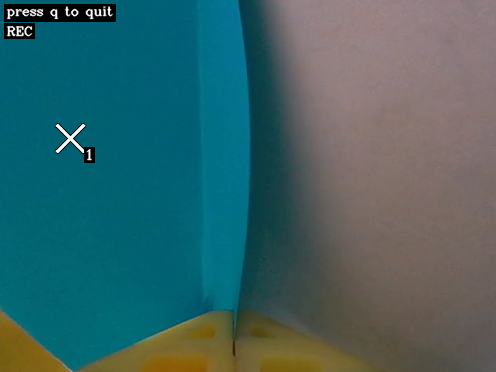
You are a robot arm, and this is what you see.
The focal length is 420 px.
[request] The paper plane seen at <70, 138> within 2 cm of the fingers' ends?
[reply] no
